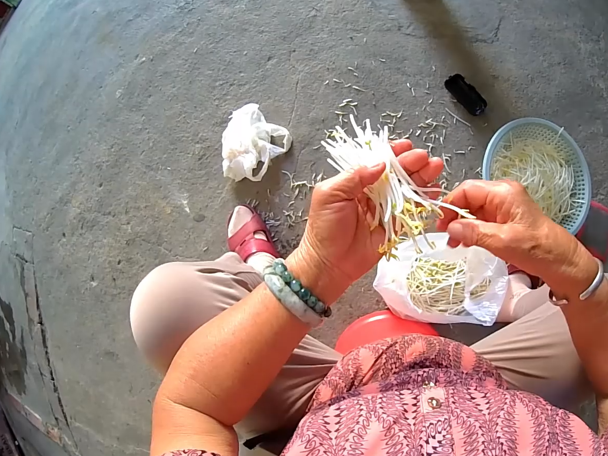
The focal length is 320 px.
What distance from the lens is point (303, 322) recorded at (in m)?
0.262

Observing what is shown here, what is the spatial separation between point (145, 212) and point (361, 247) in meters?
0.767

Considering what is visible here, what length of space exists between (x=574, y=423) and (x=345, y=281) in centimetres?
25.9

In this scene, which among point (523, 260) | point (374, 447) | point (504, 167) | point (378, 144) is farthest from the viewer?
point (504, 167)

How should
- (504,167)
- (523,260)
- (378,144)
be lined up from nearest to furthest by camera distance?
(523,260) → (378,144) → (504,167)

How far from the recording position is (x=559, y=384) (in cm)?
28.2

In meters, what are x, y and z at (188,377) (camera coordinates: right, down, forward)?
(-0.106, 0.124, 0.241)

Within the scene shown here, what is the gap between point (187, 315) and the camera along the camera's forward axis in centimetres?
28.6

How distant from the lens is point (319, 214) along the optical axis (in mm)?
256

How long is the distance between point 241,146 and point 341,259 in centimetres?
54.1

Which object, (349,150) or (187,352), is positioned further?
(349,150)

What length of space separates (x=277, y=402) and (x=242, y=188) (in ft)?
1.747

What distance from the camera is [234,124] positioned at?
2.424ft

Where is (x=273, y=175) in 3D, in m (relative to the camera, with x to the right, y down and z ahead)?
(-0.075, -0.125, 0.747)

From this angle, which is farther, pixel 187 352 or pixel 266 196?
pixel 266 196

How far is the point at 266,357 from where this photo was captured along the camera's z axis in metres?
0.255

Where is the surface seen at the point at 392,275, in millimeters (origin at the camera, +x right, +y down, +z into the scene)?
(183, 98, 635)

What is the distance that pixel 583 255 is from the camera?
0.617 ft

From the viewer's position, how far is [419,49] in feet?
2.226

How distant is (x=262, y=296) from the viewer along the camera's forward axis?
0.265 metres

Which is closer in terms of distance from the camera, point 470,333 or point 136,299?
point 136,299

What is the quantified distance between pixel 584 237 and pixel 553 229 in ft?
2.210

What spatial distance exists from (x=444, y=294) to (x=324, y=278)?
491 millimetres
